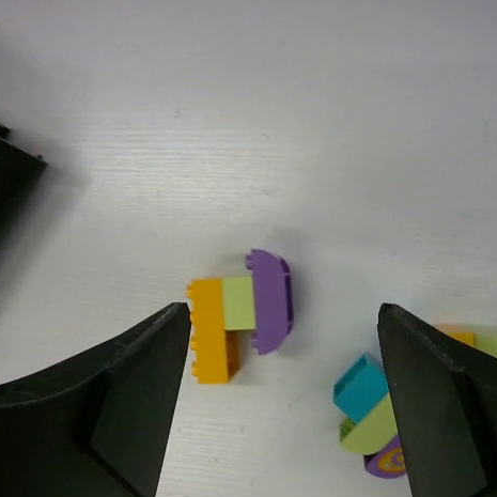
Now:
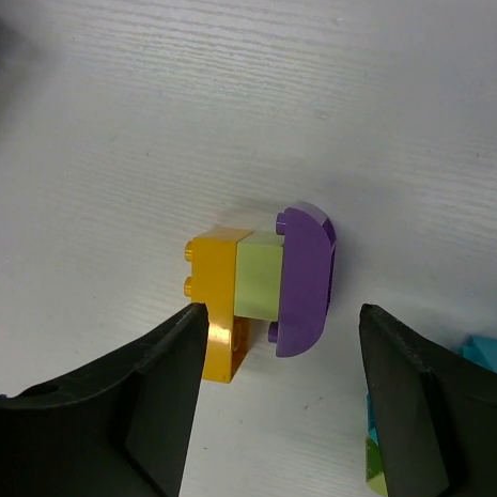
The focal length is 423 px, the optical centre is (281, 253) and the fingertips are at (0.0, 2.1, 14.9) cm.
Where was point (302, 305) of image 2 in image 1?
[271, 315]
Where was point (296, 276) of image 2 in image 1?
[264, 294]
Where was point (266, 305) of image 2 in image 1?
[246, 318]
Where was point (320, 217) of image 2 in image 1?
[275, 255]
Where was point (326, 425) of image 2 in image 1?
[308, 418]
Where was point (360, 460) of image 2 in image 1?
[337, 442]
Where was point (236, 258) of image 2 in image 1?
[222, 289]
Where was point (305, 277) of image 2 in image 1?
[270, 294]
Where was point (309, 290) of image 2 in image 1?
[274, 302]
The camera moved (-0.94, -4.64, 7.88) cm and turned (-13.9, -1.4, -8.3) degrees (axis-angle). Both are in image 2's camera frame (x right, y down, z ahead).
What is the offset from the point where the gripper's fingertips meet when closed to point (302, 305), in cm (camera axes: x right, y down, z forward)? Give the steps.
In image 1: (271, 315)
Lens distortion: small
With the camera's turn undone = (271, 315) rotated by (13.9, 1.4, 8.3) degrees = (280, 211)
Disparity in y = 211 - 305 = -94 px
Pixels from centre = 211 - 253 = -42 px
Depth = (focal length * move down - pixels from centre * move ahead) / disparity = (423 * (-4.64) - (-42) * 7.88) / (-94) = (-1962.72 - (-330.96)) / (-94) = -1631.76 / (-94) = 17.4 cm
Right of the camera = (x - centre x) * depth / focal length = (302 - 281) * 17.4 / 423 = 0.9 cm
Down from the camera = (y - centre y) * depth / focal length = (305 - 253) * 17.4 / 423 = 2.1 cm
Offset = (right, down, depth) - fingertips = (0.9, 2.1, 17.4) - (0.0, 2.1, 14.9) = (0.9, 0.0, 2.5) cm
Between the fingers? no
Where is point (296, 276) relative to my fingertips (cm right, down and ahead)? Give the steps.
In image 1: (264, 294)
Lens distortion: small
With the camera's turn undone = (264, 294) rotated by (13.9, 1.4, 8.3) degrees = (276, 189)
Disparity in y = 189 - 276 = -87 px
Pixels from centre = 189 - 253 = -64 px
Depth = (focal length * move down - pixels from centre * move ahead) / disparity = (423 * (-4.64) - (-64) * 7.88) / (-87) = (-1962.72 - (-504.32)) / (-87) = -1458.4 / (-87) = 16.8 cm
Right of the camera = (x - centre x) * depth / focal length = (296 - 281) * 16.8 / 423 = 0.6 cm
Down from the camera = (y - centre y) * depth / focal length = (276 - 253) * 16.8 / 423 = 0.9 cm
Offset = (right, down, depth) - fingertips = (0.6, 0.9, 16.8) - (0.0, 2.1, 14.9) = (0.6, -1.2, 1.9) cm
Between the fingers? no
